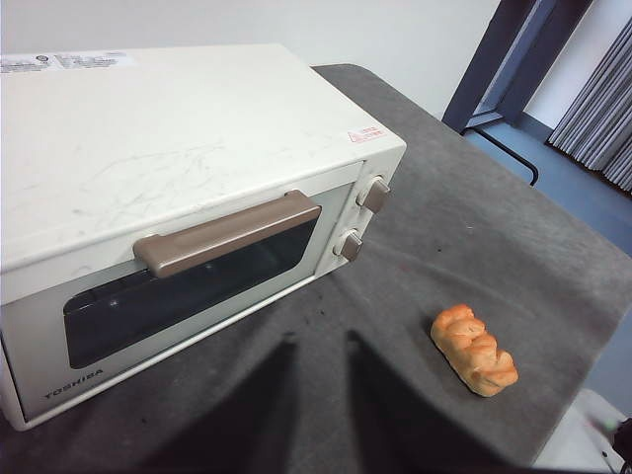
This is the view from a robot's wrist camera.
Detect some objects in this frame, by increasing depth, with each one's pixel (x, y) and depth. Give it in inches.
1. white toaster oven: [154, 200]; 10.9 in
2. braided bread loaf: [473, 353]; 19.5 in

